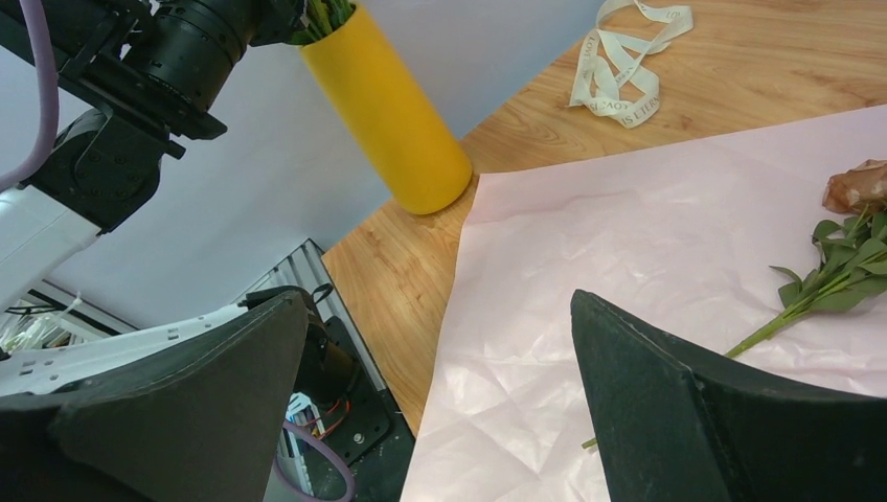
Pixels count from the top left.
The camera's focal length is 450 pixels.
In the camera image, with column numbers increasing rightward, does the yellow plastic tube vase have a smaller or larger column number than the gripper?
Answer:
Smaller.
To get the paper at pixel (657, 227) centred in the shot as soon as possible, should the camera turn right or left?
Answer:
Right.
